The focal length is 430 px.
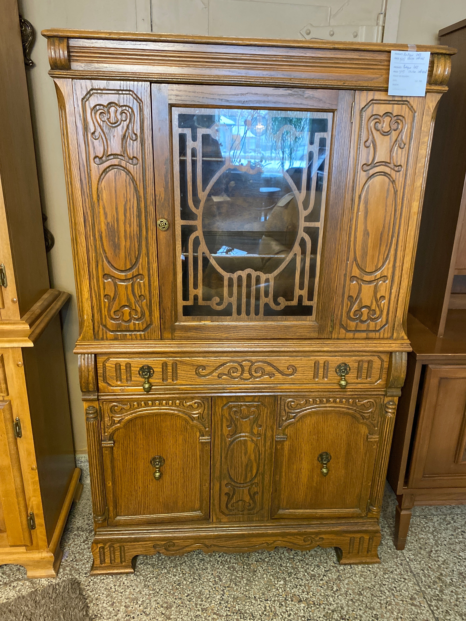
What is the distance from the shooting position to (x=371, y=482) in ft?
5.33

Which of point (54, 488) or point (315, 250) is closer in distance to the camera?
point (315, 250)

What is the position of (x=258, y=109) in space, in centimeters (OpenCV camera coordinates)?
(8, -60, 128)

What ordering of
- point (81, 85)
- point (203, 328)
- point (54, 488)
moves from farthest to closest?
point (54, 488)
point (203, 328)
point (81, 85)

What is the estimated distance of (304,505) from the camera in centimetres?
164

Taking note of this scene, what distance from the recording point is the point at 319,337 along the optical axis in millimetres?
1465

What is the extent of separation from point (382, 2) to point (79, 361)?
5.90ft

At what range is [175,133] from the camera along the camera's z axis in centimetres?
126

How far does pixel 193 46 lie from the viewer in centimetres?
119

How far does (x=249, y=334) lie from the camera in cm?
144

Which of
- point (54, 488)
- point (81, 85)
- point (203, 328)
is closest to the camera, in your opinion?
point (81, 85)

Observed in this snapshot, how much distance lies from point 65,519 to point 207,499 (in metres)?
0.65

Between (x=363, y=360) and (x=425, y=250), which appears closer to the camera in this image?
(x=363, y=360)

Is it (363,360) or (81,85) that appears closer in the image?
(81,85)

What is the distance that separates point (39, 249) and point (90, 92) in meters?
0.69

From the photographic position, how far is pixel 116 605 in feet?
4.95

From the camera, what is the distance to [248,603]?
1.52 meters

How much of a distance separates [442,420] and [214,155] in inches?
50.4

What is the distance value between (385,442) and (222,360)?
0.69 m

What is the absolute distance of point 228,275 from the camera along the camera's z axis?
55.2 inches

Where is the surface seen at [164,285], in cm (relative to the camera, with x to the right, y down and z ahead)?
(-22, -8, 137)

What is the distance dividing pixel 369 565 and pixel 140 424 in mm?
1082

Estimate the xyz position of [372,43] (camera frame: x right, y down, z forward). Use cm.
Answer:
(40, -77, 123)
